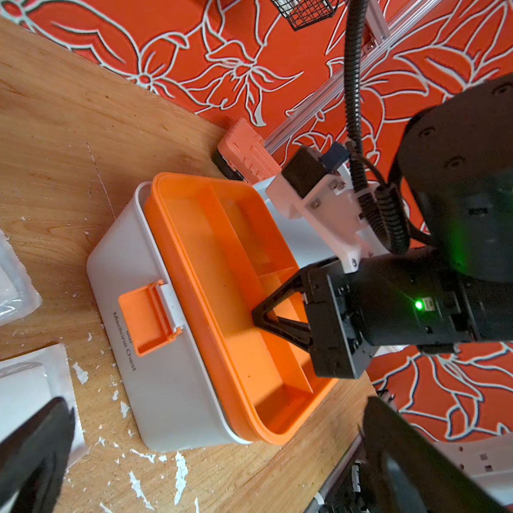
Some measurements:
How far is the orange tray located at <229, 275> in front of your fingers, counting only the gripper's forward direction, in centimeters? About 19.9 centimetres.
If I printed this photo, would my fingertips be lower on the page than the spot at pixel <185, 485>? No.
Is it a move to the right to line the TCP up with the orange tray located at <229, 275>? Yes.
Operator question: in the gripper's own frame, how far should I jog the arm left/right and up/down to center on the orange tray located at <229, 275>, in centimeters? Right 1.2 centimetres / down 7.5 centimetres.
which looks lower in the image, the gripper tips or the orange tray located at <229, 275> The gripper tips.
